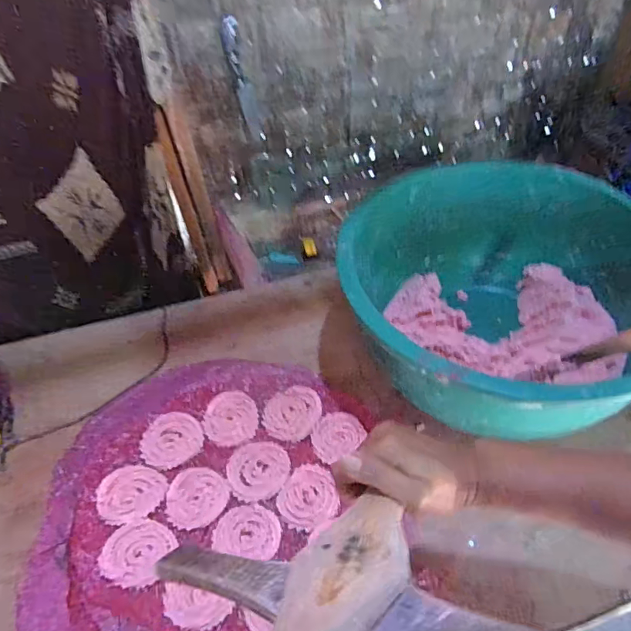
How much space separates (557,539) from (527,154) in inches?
33.14

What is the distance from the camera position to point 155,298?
84.7cm

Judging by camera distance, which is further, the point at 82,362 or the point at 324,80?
the point at 324,80

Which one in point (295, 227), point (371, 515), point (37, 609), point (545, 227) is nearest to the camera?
point (371, 515)

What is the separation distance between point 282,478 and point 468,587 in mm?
247

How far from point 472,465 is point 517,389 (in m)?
0.126

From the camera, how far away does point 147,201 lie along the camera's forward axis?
749mm

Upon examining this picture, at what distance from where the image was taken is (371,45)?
82.6 cm

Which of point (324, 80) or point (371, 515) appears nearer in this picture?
point (371, 515)

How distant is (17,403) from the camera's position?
2.340 feet

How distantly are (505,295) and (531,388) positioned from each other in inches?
15.45

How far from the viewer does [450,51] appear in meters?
0.869

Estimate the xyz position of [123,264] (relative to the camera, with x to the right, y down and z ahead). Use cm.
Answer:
(-29.7, -7.4, 80.2)

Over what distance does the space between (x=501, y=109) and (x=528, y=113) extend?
0.068 metres

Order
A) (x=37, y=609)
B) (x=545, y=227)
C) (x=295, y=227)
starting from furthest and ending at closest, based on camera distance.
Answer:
(x=295, y=227) → (x=545, y=227) → (x=37, y=609)

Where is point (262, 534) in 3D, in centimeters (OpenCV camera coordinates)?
(-5.8, 25.4, 52.8)

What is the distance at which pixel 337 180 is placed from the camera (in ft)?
3.208

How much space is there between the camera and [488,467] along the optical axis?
1.139ft

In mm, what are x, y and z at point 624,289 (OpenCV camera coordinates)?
(448, -35, 646)

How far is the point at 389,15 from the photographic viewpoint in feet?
2.637

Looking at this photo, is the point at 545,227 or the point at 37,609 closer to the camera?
the point at 37,609

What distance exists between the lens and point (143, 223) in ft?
2.525

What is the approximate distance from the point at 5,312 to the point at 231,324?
34.3 cm
